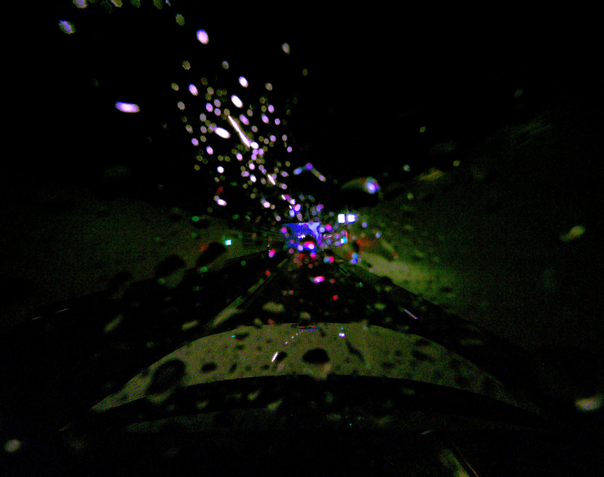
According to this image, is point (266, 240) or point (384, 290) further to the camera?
point (266, 240)

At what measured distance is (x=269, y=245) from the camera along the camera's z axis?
3360 centimetres

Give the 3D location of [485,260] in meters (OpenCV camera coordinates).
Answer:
(2.83, 0.37, 3.57)

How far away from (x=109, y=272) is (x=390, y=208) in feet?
30.0

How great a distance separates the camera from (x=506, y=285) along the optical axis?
10.5 ft

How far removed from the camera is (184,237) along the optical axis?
11394 mm

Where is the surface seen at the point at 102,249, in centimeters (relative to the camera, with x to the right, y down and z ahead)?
(-621, 37, 688)

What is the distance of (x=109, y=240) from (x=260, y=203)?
581 inches

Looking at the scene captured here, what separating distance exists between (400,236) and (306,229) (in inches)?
725

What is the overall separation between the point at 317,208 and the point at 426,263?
2208cm

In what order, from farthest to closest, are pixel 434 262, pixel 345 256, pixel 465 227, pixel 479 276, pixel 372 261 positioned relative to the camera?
1. pixel 345 256
2. pixel 372 261
3. pixel 434 262
4. pixel 465 227
5. pixel 479 276

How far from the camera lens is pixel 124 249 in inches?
303

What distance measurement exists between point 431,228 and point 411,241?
1102 mm

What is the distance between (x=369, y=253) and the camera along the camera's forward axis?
33.4 ft

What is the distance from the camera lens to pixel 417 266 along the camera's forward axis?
5.77 m

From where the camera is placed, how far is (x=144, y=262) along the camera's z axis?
338 inches

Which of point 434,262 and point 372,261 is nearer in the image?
point 434,262

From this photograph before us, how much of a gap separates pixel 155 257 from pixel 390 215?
9.19 m

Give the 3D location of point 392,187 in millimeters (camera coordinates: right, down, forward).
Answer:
(2701, -1536, 7066)

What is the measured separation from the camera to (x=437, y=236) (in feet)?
15.8

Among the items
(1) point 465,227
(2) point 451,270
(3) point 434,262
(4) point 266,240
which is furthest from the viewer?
(4) point 266,240

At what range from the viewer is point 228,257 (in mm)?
17184
